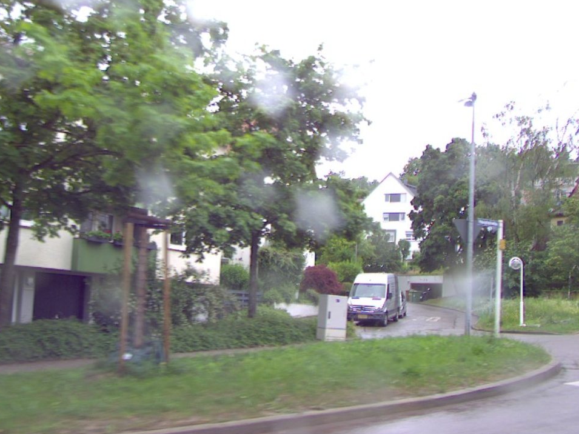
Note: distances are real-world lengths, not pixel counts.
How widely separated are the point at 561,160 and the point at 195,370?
4872 centimetres

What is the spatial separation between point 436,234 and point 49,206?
49.4 m

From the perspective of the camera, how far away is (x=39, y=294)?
19.4 meters

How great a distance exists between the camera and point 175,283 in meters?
14.7

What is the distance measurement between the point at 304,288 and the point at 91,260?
16.7 m

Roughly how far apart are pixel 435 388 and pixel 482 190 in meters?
52.3

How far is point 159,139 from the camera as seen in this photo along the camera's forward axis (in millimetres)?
7210

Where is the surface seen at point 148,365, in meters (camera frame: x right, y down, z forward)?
(-1.70, 1.73, 6.94)

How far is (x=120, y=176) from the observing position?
25.9 feet

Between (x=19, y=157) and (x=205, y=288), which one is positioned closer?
(x=19, y=157)

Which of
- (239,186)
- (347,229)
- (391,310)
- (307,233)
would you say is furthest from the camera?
(391,310)

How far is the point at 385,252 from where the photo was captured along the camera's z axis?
68.9 m

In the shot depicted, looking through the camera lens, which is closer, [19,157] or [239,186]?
[19,157]

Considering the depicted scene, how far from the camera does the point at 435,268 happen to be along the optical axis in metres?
68.4

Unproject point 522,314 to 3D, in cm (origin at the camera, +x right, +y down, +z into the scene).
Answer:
(1054, 439, 2976)

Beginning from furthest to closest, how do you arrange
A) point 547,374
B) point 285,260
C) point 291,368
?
point 285,260, point 547,374, point 291,368

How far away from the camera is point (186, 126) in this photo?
698 centimetres

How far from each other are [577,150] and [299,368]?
4457cm

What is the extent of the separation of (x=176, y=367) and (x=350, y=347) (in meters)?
3.33

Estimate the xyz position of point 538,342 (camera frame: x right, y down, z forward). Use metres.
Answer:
(4.59, 2.32, 12.15)

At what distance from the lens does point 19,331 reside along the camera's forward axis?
34.9 ft

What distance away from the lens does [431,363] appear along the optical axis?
8.50m

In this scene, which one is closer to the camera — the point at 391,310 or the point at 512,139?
the point at 391,310
